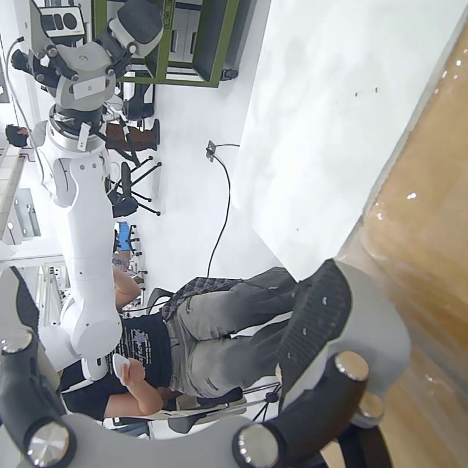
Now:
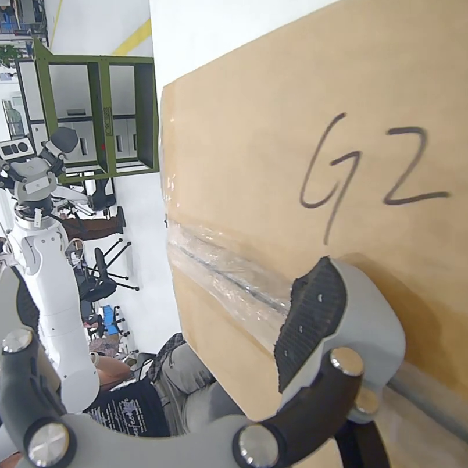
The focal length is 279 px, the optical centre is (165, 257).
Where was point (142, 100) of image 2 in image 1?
out of view
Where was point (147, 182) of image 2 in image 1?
[196, 97]
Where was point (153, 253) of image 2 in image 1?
[183, 180]
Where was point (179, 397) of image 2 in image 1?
[189, 341]
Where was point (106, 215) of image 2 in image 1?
[140, 126]
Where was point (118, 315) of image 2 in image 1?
[133, 234]
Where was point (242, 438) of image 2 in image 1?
on the gripper
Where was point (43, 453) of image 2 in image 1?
on the gripper
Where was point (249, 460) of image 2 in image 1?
on the gripper
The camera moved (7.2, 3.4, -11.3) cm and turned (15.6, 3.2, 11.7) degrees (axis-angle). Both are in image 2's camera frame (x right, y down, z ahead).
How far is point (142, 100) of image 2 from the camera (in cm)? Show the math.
In image 1: out of view, so can't triangulate
Depth by eye ≈ 170.3 cm
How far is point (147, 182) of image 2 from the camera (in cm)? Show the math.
In image 1: (196, 97)
Lens distortion: small
Without the rotation = (196, 97) rotated by (-15.6, -3.2, -11.7) degrees = (156, 185)
Disparity in x = 156 - 147 = 9 px, too small to triangulate
Depth by eye ≈ 252.0 cm
